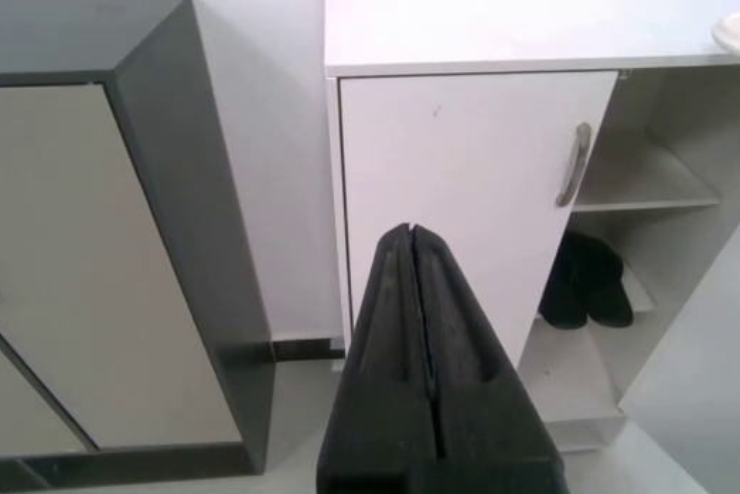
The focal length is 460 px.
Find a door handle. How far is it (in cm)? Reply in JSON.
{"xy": [583, 129], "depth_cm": 40.0}
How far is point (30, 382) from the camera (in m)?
0.582
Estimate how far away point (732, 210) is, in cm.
51.9
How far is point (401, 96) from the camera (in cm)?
37.2
